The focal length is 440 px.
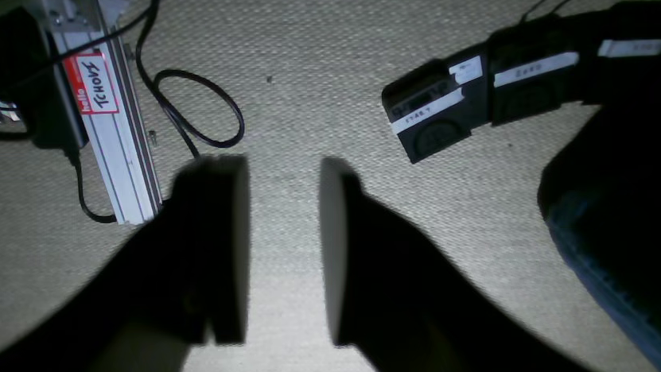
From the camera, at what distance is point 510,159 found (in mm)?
767

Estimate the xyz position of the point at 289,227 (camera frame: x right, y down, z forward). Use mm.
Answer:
(-76, 77, 785)

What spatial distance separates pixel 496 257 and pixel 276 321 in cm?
47.3

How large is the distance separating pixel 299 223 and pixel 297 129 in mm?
185

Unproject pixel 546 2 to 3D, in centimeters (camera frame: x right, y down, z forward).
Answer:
(28.2, -24.1, 63.2)

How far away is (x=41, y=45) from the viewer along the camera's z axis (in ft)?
1.689

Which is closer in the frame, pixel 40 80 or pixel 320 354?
pixel 40 80

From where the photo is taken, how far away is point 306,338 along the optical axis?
0.975 metres

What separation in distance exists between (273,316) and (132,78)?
0.560 meters

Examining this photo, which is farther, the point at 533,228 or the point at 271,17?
the point at 533,228

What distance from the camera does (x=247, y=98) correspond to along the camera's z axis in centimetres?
64.2

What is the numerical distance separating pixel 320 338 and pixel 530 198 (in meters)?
0.525

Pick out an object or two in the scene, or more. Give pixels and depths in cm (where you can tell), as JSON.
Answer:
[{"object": "looped black cable", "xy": [203, 106]}, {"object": "white rail", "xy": [110, 134], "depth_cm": 59.0}, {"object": "carpet", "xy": [328, 39], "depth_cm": 61.3}, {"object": "red-and-white sticker", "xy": [95, 84], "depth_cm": 55.3}]

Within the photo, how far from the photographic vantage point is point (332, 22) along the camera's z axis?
1.971 feet

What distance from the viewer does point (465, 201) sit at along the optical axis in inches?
31.88

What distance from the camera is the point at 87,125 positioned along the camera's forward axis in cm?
58.3

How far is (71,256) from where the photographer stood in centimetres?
81.4
